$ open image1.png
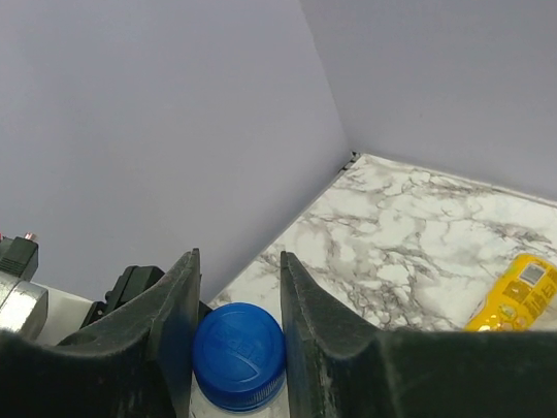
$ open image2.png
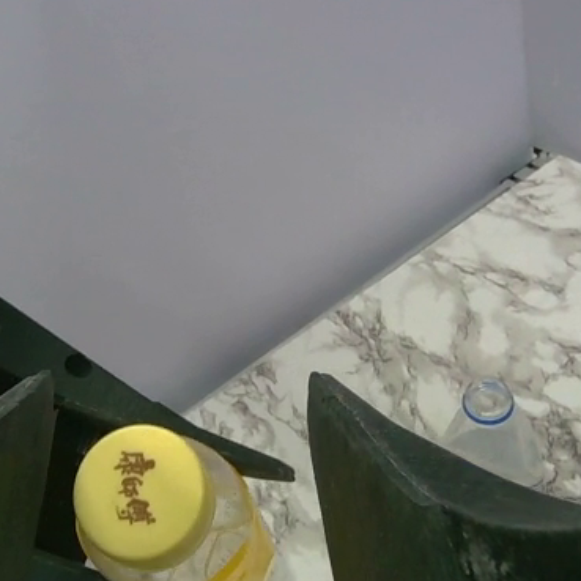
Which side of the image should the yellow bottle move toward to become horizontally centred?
right
